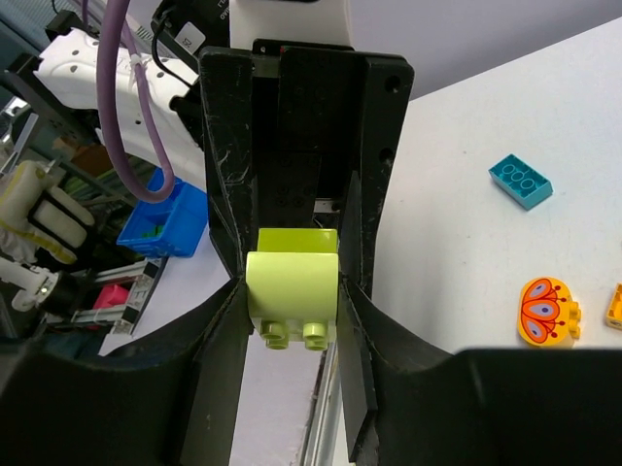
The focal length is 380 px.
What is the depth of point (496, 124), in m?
0.505
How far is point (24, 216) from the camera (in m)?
1.853
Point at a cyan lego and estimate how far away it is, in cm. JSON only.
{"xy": [515, 177], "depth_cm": 42.5}
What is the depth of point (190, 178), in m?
0.478
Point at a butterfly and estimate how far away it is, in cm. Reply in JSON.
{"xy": [540, 310], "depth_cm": 32.5}
